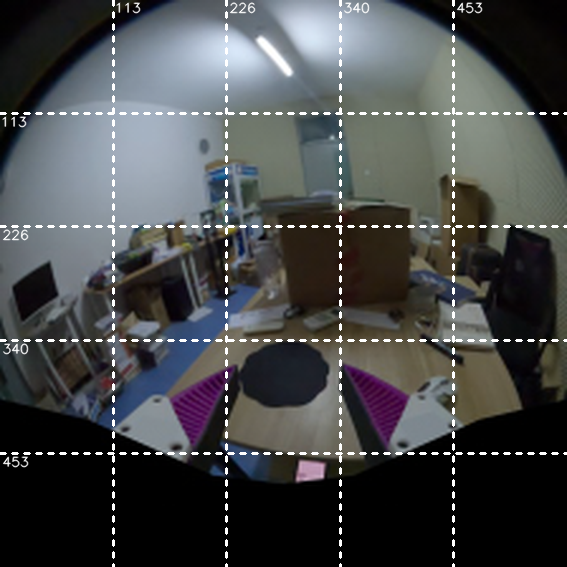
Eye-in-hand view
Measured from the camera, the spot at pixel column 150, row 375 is 5 feet away.
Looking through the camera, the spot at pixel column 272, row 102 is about 10 feet away.
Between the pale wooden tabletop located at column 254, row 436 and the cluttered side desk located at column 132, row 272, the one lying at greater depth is the cluttered side desk.
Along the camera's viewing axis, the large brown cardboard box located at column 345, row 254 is 2 feet out.
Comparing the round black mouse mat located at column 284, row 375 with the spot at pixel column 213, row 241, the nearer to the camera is the round black mouse mat located at column 284, row 375.
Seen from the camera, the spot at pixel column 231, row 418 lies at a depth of 1 foot.
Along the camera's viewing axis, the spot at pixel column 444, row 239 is 6 feet out.
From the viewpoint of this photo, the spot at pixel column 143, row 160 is 7 feet away.
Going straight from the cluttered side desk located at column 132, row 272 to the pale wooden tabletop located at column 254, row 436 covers 7 feet.
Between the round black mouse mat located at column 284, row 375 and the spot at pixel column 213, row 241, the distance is 9 feet.
